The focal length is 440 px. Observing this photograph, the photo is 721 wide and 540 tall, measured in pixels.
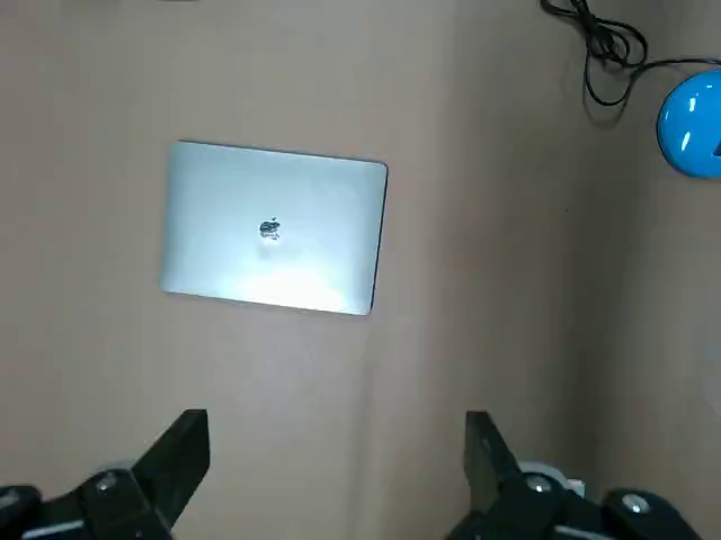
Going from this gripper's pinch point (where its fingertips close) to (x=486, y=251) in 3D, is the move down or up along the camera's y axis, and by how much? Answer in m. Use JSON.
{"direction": "up", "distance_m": 0.085}

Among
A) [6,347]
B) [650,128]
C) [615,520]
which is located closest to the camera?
[615,520]

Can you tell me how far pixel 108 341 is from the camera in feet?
2.094

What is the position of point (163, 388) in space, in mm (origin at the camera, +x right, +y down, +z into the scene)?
(-294, 167, 643)

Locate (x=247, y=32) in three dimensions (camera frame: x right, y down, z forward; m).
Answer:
(-0.157, -0.334, 0.592)

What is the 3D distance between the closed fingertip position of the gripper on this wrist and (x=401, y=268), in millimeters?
470

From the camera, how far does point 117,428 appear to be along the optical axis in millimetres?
651

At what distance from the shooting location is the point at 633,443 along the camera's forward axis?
632 millimetres

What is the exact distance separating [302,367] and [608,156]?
1.707 ft

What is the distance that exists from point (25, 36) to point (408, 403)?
29.23 inches

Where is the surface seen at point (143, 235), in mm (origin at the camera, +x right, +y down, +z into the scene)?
(-313, -58, 623)

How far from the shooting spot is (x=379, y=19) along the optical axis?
1.925ft

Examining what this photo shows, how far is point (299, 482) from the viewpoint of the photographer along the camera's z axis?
0.651m

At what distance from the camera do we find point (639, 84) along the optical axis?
586 millimetres

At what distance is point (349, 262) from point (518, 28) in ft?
1.281

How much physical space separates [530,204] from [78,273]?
653mm

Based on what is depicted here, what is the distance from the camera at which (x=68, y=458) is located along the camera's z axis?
2.155 feet

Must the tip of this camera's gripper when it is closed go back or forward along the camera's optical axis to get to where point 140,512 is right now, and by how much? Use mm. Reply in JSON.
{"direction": "back", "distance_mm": 75}

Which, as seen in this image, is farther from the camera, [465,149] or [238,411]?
[238,411]

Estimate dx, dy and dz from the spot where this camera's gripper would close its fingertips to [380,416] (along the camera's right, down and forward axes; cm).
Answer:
(3.4, 15.5, 48.3)

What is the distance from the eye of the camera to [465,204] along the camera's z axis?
607 millimetres

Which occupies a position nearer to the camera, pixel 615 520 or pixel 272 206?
pixel 615 520

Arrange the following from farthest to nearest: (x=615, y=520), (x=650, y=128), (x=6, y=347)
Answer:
1. (x=6, y=347)
2. (x=650, y=128)
3. (x=615, y=520)

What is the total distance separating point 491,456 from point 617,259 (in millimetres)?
598

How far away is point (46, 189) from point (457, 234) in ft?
1.931

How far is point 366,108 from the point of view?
23.56 inches

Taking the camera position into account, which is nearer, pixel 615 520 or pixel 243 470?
pixel 615 520
